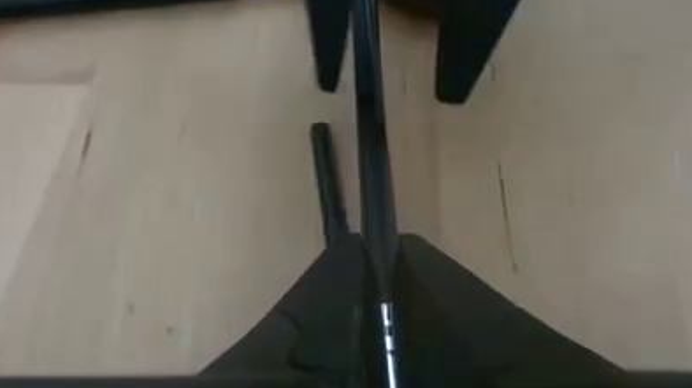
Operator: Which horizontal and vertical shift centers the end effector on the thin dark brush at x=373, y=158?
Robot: Left by 0 millimetres; up by 11 millimetres.
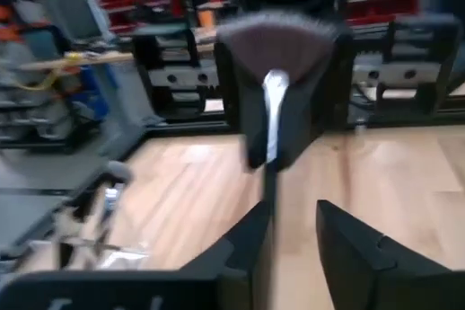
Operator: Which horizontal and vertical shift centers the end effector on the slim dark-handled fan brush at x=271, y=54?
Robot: Left by 9 millimetres; up by 58 millimetres.
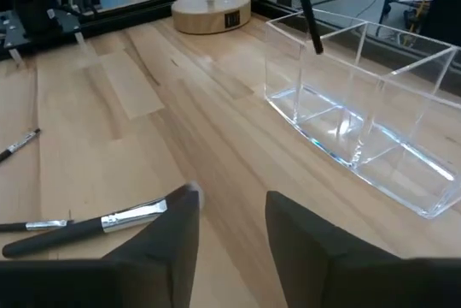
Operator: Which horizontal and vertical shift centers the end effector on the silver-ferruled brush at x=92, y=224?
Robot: Left by 91 millimetres; down by 56 millimetres.
